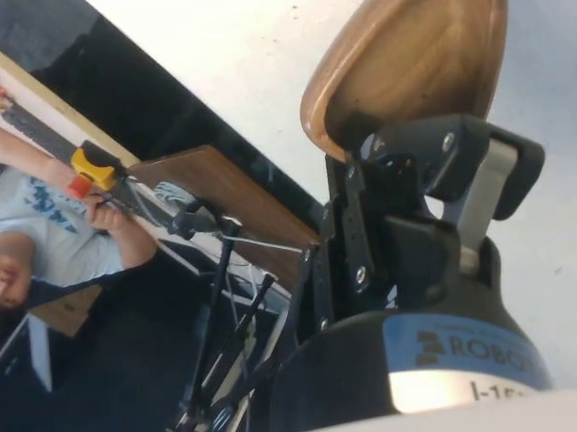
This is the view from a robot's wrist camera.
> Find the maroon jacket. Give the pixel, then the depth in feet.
This image doesn't seem to have a maroon jacket in it.
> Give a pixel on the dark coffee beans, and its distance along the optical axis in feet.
I can't find the dark coffee beans in this picture.
